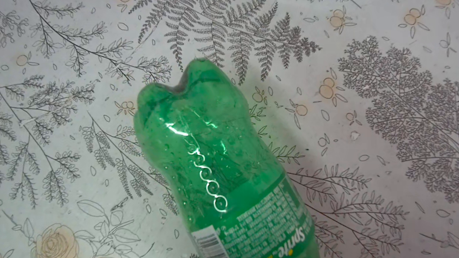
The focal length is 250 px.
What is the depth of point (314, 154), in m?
0.178
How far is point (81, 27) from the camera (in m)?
0.205
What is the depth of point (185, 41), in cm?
20.1
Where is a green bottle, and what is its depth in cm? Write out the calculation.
Location: (243, 209)
Opposite edges: (199, 251), (299, 196)
Size in pixels = √((299 − 199)² + (251 − 196)²) = 114 px
Actual size ≈ 5.4 cm
Depth = focal length × actual size ÷ size in pixels = 250 × 5.4 ÷ 114 = 11.8 cm
